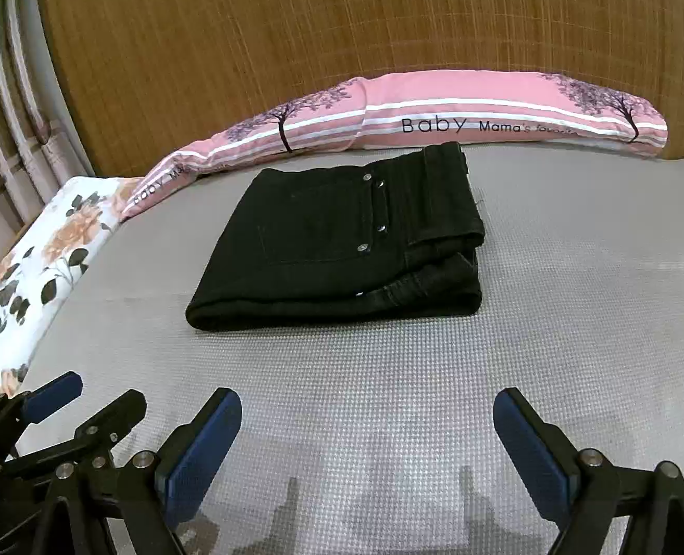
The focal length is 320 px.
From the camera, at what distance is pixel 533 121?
374 millimetres

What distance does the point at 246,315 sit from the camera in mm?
262

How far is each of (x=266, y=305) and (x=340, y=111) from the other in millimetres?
346

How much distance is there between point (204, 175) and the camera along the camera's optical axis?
0.61 metres

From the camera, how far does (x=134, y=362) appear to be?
0.28 metres

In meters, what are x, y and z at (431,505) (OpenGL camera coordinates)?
(0.049, -0.130, -0.145)

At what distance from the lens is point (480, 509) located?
13.5cm

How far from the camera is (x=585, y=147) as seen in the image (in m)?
0.38

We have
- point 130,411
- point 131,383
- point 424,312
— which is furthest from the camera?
point 131,383

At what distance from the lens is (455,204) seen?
234mm

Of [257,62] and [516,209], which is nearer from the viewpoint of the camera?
[516,209]

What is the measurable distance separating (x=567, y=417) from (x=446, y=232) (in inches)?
6.00

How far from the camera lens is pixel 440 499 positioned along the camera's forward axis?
14.6 centimetres

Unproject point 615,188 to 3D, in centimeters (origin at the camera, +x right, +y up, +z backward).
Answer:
(35.8, 12.9, -30.1)

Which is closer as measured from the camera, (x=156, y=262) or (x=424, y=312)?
(x=424, y=312)

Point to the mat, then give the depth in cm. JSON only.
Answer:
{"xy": [605, 312], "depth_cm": 19.5}

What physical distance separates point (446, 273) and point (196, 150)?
54.6cm

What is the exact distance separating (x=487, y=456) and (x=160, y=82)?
3.126ft
